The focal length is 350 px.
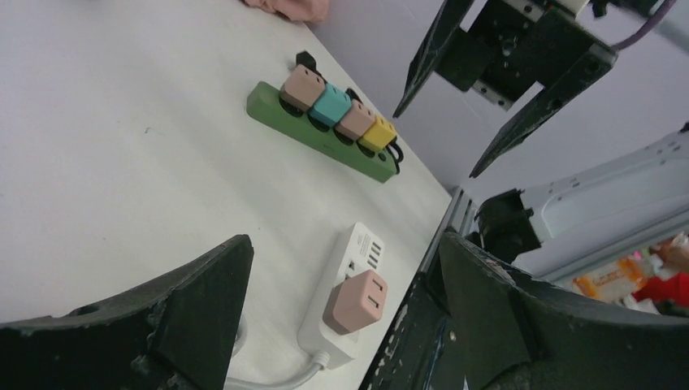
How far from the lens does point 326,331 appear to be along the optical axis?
290mm

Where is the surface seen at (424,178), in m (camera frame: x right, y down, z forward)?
(0.151, -0.036, 0.709)

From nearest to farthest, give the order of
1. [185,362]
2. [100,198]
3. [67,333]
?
[67,333] < [185,362] < [100,198]

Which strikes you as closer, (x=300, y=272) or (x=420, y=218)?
(x=300, y=272)

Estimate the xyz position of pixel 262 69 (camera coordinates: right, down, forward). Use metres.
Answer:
(-0.131, -0.189, 0.521)

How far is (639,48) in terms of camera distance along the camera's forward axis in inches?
24.16

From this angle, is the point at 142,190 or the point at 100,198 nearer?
the point at 100,198

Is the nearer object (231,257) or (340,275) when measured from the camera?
(231,257)

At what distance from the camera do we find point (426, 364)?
0.394 metres

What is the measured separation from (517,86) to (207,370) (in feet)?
1.052

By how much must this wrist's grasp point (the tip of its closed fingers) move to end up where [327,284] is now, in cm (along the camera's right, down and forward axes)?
(-2.0, 6.6, 18.7)

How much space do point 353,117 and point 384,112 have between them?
37.0 centimetres

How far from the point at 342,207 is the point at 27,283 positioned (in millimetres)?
316

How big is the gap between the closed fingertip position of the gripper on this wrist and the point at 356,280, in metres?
0.156

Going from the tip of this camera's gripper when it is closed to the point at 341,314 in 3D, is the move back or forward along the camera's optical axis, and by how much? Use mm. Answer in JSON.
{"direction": "forward", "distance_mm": 132}

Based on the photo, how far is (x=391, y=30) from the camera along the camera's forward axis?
76.6 centimetres

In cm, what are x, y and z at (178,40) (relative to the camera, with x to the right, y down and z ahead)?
(-20.9, -19.0, 42.4)

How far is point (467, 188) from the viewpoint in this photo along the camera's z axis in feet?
2.698

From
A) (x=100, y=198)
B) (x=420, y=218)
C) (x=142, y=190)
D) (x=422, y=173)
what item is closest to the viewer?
(x=100, y=198)

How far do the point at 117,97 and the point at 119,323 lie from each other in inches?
12.86

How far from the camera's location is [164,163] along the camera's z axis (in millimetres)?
313

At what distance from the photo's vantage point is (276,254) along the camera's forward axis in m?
0.341

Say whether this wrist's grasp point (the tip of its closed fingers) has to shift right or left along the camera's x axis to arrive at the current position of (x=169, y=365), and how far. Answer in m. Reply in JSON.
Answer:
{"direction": "left", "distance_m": 0.040}

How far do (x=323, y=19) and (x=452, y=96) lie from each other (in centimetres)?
34.3

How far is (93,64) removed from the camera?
12.65 inches

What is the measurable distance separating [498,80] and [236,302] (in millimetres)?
299

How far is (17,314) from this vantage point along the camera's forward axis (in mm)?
194
